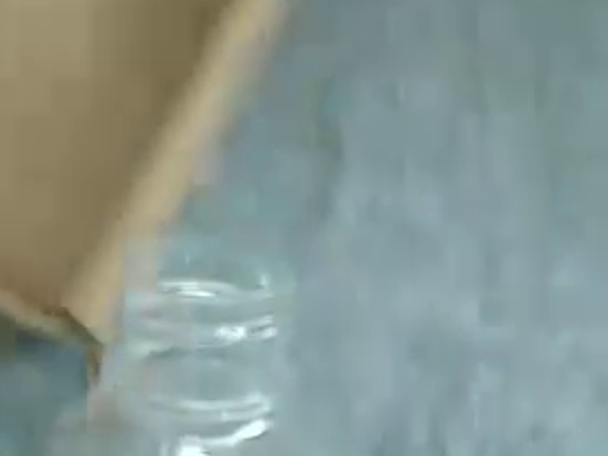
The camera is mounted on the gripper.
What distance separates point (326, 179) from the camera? around 21.7 cm
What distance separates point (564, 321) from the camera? around 22.7 cm
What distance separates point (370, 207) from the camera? around 21.9 cm
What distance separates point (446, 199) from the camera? around 22.3 cm
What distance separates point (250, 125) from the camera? around 21.4 cm
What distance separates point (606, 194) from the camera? around 23.3 cm
